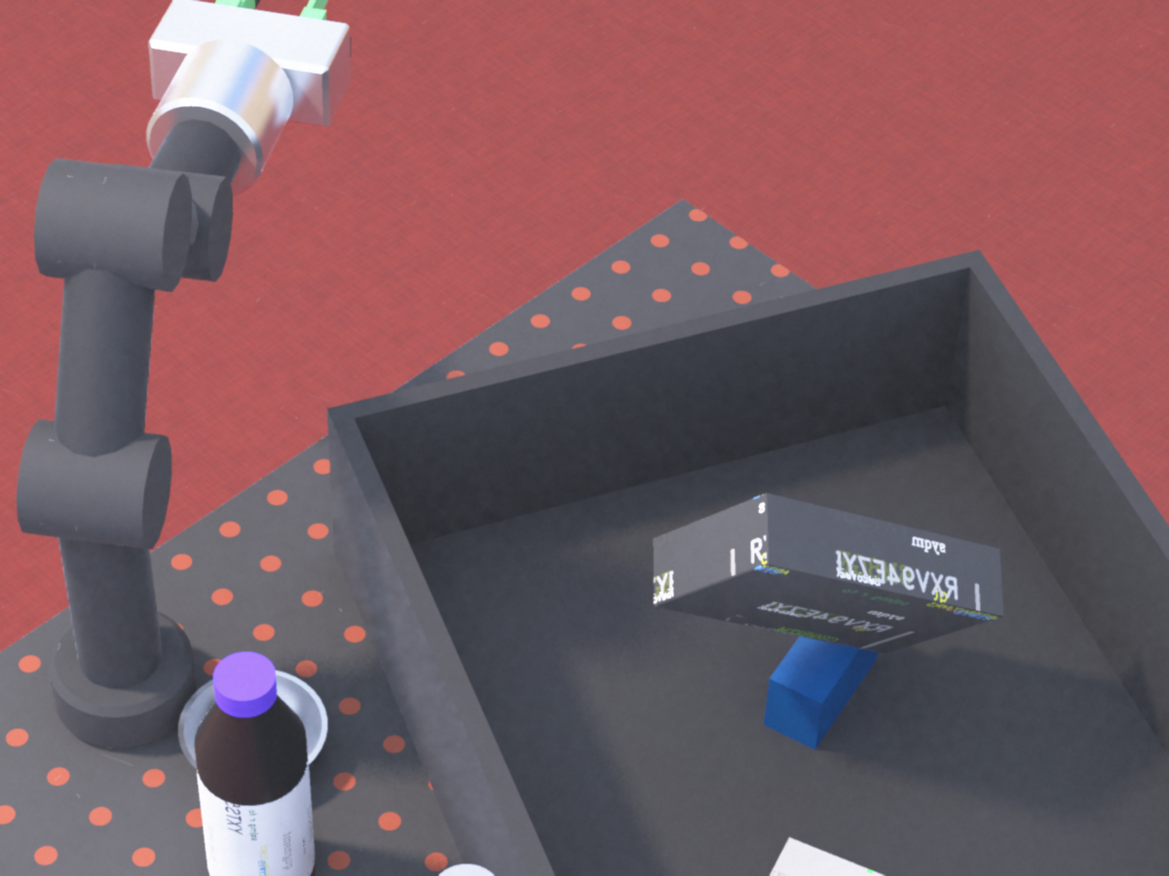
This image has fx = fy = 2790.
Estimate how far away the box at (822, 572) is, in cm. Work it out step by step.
True size ≈ 18.8 cm
Edge pixels: (654, 538), (1002, 609)
Apparent size = √((1002 − 654)² + (609 − 538)²) = 355 px
Depth = focal length × true size / apparent size = 2790 × 18.8 / 355 = 147.8 cm
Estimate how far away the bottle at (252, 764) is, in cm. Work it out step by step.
True size ≈ 5.4 cm
Edge pixels: (197, 769), (307, 761)
Apparent size = √((307 − 197)² + (769 − 761)²) = 110 px
Depth = focal length × true size / apparent size = 2790 × 5.4 / 110 = 137.0 cm
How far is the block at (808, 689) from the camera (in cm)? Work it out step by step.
True size ≈ 5.9 cm
Edge pixels: (780, 732), (839, 644)
Apparent size = √((839 − 780)² + (732 − 644)²) = 106 px
Depth = focal length × true size / apparent size = 2790 × 5.9 / 106 = 155.3 cm
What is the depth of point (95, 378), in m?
1.382
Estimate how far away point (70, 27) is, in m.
3.436
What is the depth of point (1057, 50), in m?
3.467
